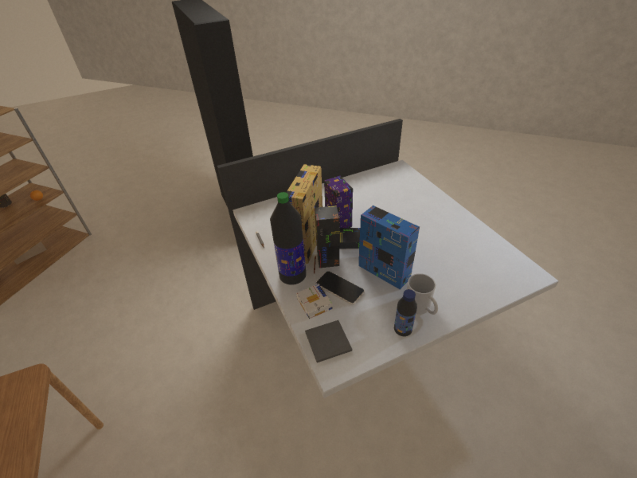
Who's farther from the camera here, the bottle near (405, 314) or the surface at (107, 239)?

the surface at (107, 239)

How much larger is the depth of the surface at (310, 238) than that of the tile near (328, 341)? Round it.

~22cm

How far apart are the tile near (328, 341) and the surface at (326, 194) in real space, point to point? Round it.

~53cm

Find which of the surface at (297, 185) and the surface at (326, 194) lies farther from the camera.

the surface at (326, 194)

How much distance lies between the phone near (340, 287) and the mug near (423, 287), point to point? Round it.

~25cm

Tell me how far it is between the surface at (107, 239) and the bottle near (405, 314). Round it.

~219cm

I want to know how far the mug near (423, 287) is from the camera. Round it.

~110cm

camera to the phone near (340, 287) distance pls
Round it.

~116cm

